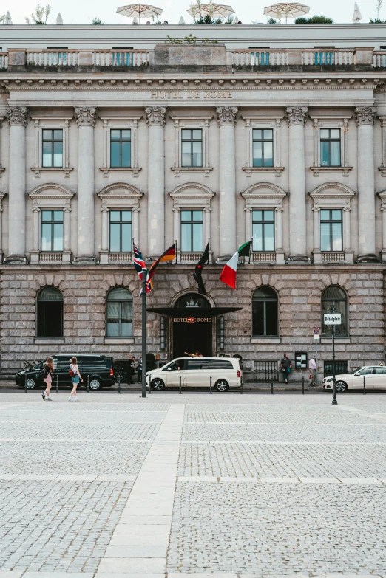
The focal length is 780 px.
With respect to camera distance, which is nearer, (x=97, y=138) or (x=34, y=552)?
(x=34, y=552)

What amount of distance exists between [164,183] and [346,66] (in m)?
13.2

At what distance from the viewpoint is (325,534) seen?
888 cm

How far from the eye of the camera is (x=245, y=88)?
157 ft

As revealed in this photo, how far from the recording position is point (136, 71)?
156 ft

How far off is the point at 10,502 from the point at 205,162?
39.3m

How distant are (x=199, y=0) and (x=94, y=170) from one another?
2259 cm

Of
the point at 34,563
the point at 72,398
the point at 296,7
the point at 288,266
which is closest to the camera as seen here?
the point at 34,563

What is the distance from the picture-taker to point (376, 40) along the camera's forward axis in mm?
57969

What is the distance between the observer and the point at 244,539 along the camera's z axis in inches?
339

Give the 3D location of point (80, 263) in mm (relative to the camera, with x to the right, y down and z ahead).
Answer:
(-6755, -1516, 46781)

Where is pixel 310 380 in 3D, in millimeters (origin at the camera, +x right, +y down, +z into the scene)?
(6907, 5370, 45438)

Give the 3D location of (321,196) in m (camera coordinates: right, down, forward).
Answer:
(7.90, -5.69, 47.78)

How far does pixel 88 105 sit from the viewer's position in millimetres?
47906

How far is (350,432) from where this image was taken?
64.1 feet

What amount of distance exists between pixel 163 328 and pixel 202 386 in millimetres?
6489

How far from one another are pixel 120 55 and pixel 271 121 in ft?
33.6

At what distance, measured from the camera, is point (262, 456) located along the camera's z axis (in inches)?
591

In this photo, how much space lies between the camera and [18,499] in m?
10.7

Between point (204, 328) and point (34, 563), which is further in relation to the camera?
point (204, 328)

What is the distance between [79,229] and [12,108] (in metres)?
8.59

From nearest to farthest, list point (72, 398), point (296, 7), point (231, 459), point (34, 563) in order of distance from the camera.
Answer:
point (34, 563) < point (231, 459) < point (72, 398) < point (296, 7)

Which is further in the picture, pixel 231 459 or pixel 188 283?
pixel 188 283
